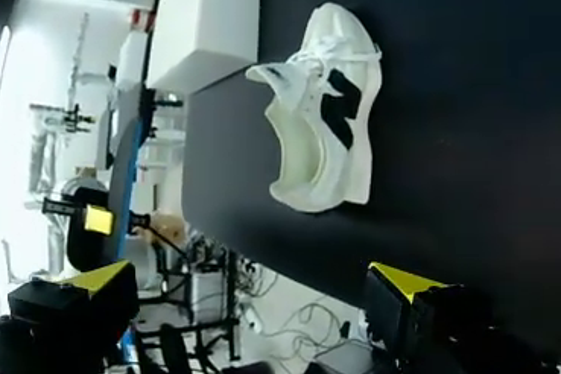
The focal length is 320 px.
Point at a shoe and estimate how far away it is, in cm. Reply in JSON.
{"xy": [327, 85], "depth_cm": 37.7}
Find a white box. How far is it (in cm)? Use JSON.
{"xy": [206, 31], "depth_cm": 58.4}
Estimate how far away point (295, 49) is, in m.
0.55
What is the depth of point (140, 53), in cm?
175.2
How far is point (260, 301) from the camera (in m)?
1.87
